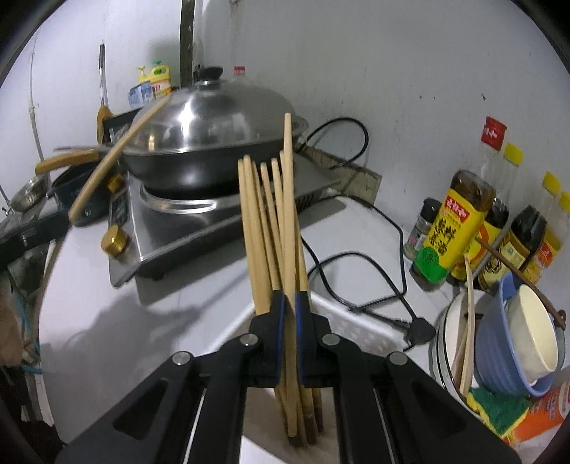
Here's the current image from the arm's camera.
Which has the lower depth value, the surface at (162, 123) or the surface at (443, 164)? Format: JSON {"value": "surface at (162, 123)"}
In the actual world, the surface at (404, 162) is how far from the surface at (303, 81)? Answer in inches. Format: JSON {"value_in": 12.2}
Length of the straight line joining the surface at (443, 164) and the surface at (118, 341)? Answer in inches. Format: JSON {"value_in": 22.2}
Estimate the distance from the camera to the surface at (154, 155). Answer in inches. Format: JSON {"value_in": 8.0}
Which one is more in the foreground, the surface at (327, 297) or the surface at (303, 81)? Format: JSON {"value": "surface at (327, 297)"}
